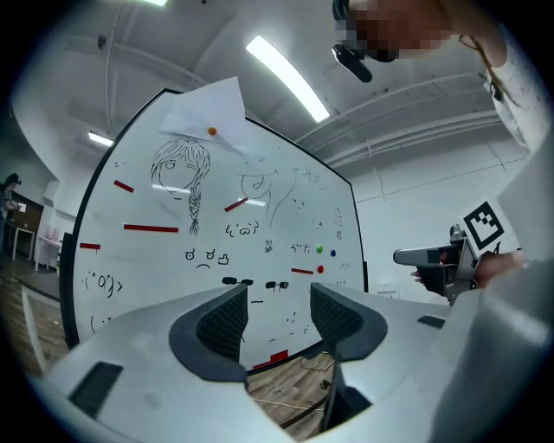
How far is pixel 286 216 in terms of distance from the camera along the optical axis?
1.455 ft

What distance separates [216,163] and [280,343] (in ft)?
1.861

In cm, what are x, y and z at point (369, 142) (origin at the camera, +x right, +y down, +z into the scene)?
(141.3, -123.3, 161.7)

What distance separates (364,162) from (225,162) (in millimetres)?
2833

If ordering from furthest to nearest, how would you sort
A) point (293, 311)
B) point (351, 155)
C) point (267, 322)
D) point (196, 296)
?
point (351, 155) > point (293, 311) > point (267, 322) > point (196, 296)

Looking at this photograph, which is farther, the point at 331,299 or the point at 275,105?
the point at 275,105

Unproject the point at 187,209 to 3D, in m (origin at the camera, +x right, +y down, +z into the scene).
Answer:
(-0.216, -0.027, 0.274)

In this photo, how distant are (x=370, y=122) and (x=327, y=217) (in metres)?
2.386

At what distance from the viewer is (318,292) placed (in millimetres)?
83

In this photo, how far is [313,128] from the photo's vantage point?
1816 millimetres

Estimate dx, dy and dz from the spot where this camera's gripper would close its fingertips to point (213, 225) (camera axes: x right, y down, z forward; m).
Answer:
(-0.168, -0.043, 0.192)

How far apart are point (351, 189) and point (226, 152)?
2.831 ft

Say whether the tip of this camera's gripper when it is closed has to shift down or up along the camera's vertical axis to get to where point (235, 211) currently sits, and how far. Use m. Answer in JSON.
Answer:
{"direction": "up", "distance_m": 0.080}

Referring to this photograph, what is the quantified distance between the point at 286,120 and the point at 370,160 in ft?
5.862

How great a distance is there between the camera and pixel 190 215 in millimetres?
275

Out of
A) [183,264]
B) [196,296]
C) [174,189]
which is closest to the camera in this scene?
[196,296]

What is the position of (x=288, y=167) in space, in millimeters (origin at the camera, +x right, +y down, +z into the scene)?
(42, -225, 521)

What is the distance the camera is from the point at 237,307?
0.254 ft

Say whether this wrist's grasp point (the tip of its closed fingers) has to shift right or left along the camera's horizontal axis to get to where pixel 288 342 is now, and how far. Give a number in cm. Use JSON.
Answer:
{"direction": "right", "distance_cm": 2.4}

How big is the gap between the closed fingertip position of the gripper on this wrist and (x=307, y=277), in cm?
36.3

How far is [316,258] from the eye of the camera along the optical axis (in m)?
0.477

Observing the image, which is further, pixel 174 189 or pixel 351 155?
pixel 351 155

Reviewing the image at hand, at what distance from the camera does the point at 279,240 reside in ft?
1.324

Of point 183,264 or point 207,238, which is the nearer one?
point 183,264

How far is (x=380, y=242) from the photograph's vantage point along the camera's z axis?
1763 mm

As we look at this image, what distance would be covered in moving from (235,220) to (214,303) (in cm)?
29.4

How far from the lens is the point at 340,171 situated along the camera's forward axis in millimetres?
2527
